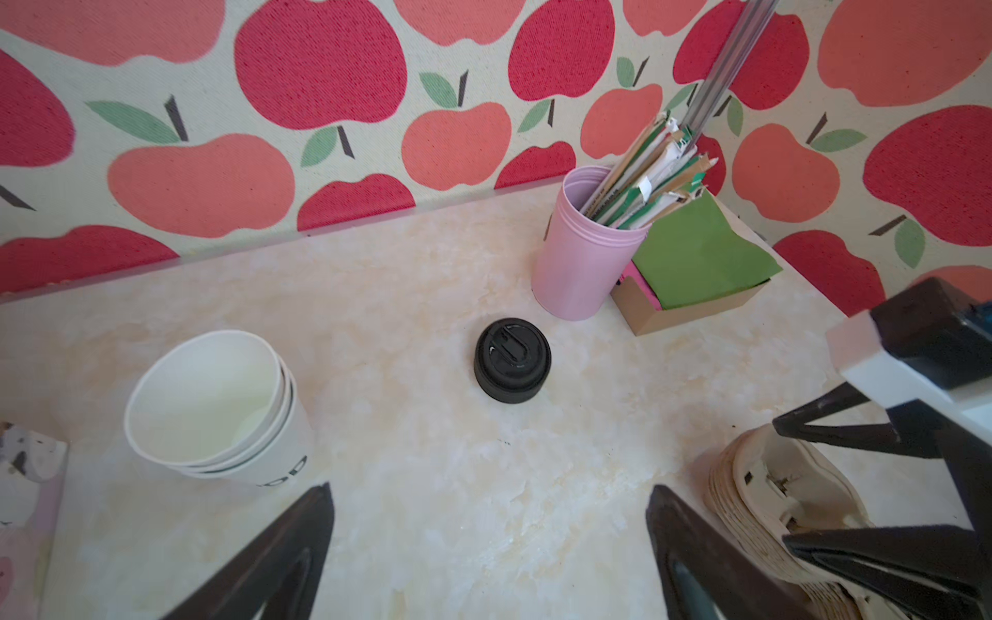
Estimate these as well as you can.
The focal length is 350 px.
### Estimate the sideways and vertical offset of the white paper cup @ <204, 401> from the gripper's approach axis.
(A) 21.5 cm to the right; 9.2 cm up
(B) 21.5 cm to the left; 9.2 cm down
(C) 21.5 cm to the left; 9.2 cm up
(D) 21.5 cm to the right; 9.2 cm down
(B) 21.5 cm to the left; 9.2 cm down

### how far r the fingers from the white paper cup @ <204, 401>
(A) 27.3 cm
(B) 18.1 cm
(A) 27.3 cm

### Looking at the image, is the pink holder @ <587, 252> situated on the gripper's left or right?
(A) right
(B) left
(A) right

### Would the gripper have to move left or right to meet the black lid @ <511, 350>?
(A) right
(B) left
(A) right

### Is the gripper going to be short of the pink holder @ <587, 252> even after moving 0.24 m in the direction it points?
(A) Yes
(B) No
(A) Yes

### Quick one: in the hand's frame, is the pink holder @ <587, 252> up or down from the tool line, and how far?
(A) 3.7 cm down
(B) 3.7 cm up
(A) 3.7 cm down

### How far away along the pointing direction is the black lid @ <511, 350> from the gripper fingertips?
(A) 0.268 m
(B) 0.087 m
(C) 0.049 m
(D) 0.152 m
(A) 0.268 m

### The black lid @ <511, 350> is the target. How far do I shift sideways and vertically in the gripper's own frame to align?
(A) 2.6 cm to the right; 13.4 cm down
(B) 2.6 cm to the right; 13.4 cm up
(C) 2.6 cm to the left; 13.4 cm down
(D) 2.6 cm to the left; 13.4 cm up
(A) 2.6 cm to the right; 13.4 cm down

